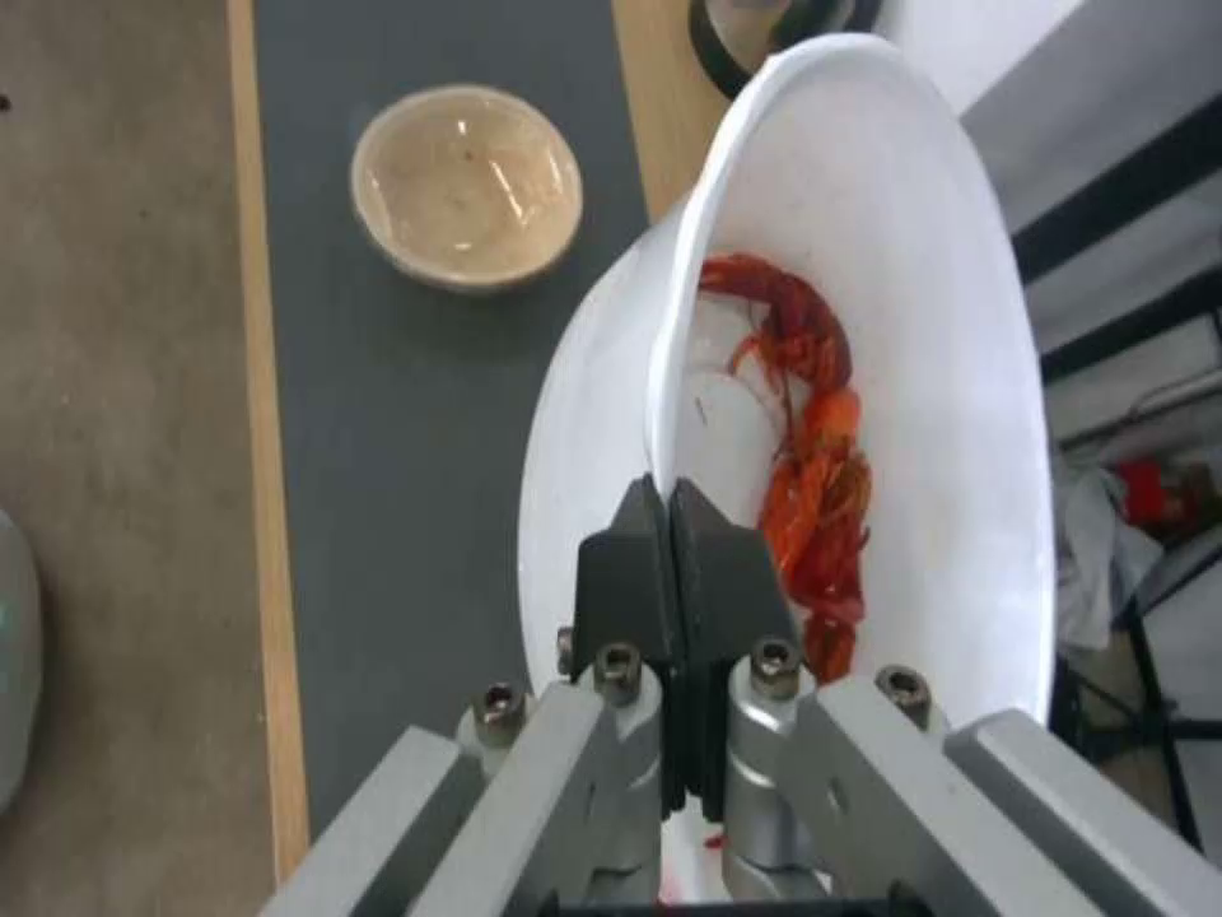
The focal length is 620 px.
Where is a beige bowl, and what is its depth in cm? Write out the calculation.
Pixel: (465, 176)
Edges: (359, 215), (574, 161)
Apparent span = sqrt((574 - 359)^2 + (215 - 161)^2) = 222 px
Physical span ≈ 21.1 cm
Distance from the camera = focal length * physical span / apparent span = 620 * 21.1 / 222 = 58.9 cm
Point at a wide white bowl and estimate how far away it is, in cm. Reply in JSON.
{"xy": [943, 358], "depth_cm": 25.3}
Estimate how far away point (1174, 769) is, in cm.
219.9
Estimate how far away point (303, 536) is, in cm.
50.7
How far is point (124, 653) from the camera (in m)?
1.042
